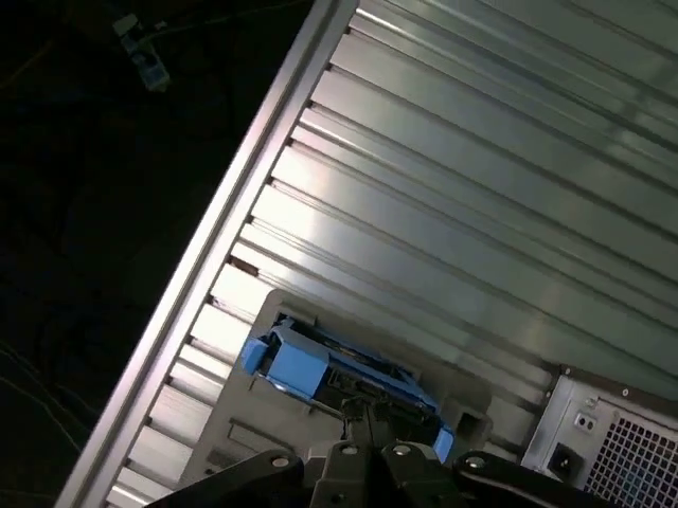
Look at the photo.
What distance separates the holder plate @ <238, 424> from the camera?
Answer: 34.9 cm
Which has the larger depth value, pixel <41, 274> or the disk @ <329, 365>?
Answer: pixel <41, 274>
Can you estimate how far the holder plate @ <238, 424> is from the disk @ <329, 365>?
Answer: 17.3 cm
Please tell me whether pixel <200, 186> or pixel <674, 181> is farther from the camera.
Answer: pixel <200, 186>
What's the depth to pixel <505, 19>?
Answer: 39.3 cm
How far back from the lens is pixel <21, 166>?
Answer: 116.1 cm
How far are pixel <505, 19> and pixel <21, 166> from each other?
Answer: 129.9 cm
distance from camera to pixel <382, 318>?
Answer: 37.4 cm
